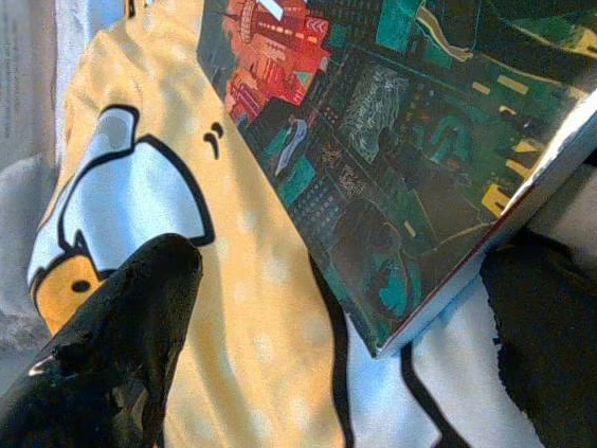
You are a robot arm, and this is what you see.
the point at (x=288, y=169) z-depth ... 5.8 inches
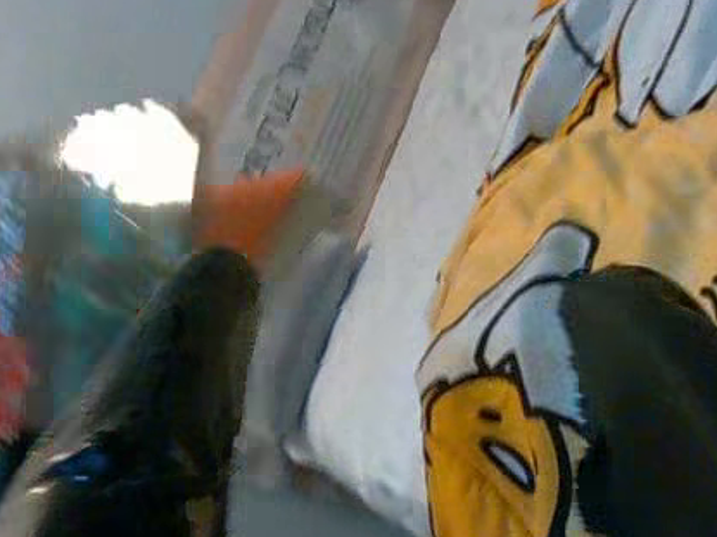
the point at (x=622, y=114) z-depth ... 18.3 inches
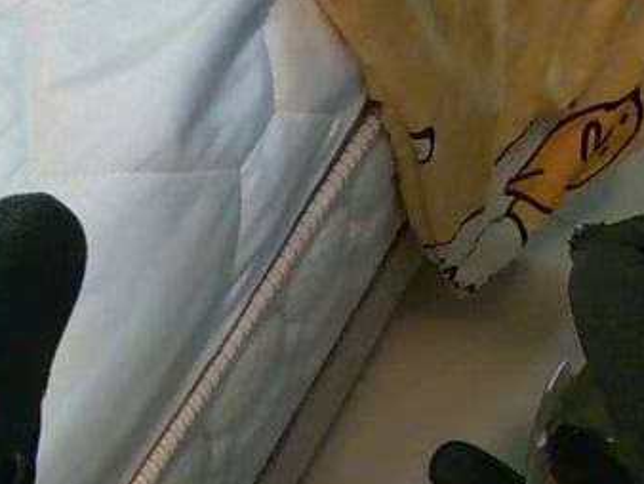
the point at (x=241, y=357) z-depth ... 14.2 inches
